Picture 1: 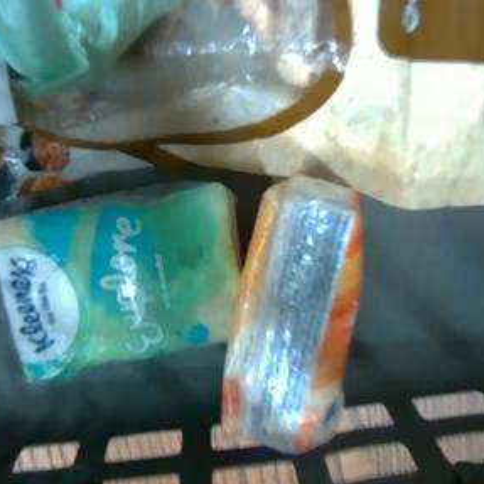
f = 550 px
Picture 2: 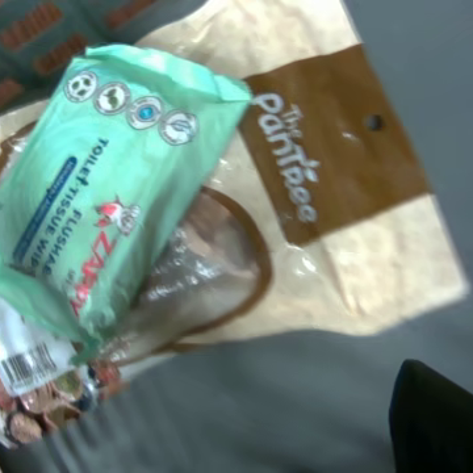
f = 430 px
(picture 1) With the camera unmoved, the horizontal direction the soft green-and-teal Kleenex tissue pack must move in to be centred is right.
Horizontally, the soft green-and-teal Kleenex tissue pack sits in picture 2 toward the left.
